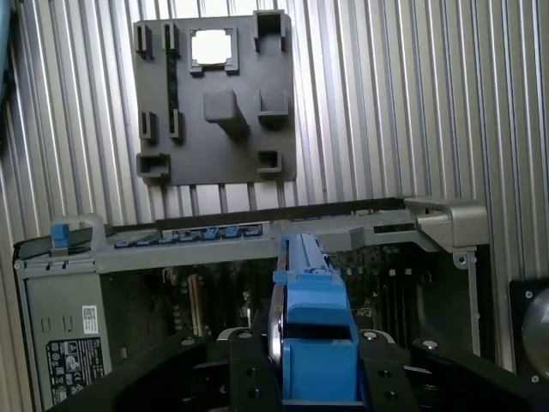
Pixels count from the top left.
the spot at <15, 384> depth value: 471 millimeters
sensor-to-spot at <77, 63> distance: 447 millimeters
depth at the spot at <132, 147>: 451 millimeters
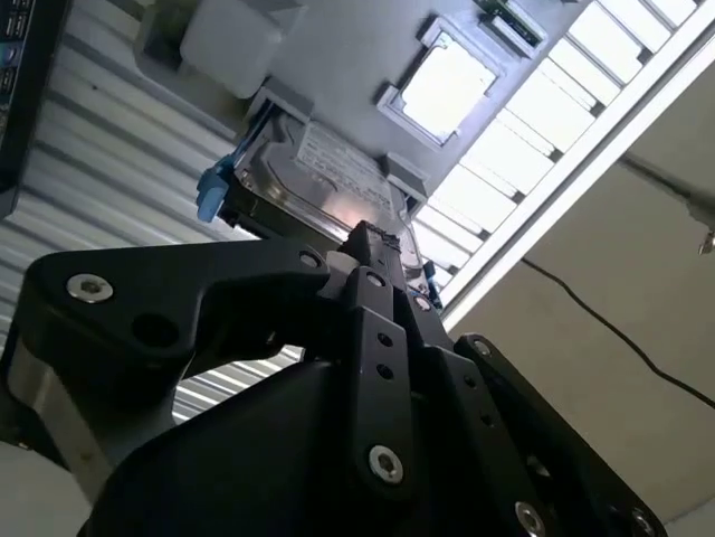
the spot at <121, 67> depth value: 285 millimeters
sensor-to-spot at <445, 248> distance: 365 millimeters
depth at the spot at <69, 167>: 320 millimeters
